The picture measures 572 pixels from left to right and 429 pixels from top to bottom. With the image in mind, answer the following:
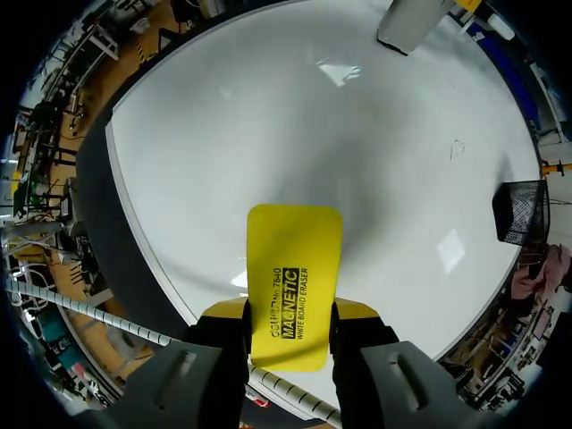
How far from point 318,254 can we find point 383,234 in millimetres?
90

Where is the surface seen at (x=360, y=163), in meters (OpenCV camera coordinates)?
(0.060, -0.048, 0.149)

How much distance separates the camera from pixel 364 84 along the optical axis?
144 millimetres

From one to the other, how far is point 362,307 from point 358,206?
0.295ft

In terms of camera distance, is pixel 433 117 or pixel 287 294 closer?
pixel 287 294

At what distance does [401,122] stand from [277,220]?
6.32 inches

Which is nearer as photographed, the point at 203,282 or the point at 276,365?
the point at 276,365

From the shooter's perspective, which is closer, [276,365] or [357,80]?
[276,365]

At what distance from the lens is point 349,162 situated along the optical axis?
149 millimetres

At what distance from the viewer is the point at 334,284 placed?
0.306ft

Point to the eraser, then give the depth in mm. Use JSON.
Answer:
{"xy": [295, 258], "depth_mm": 93}

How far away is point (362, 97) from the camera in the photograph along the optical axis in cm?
14.5

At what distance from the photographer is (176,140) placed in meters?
0.149

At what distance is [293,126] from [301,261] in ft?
0.375

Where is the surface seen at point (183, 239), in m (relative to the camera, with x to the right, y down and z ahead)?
(-0.099, 0.020, 0.154)

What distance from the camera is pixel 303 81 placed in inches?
5.71

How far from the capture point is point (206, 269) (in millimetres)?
155

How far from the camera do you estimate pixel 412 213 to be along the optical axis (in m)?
0.150
